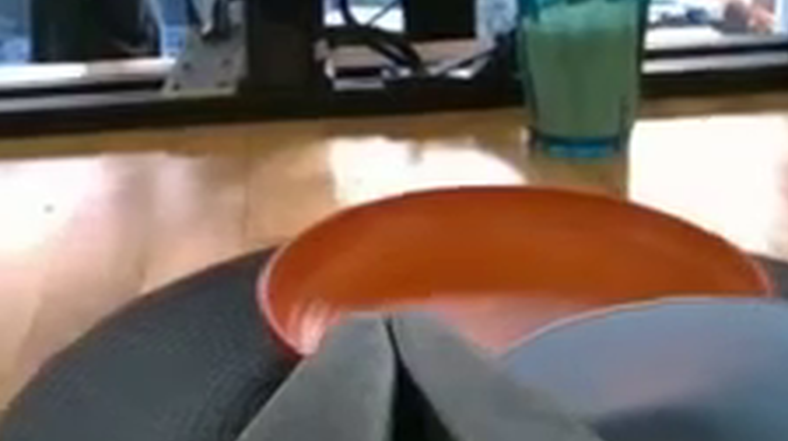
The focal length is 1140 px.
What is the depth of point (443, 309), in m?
0.492
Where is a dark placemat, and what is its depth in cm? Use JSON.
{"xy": [134, 407], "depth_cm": 42.6}
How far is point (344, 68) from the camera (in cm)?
78.9
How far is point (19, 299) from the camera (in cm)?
52.0
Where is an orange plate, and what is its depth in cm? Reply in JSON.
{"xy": [509, 260], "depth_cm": 51.9}
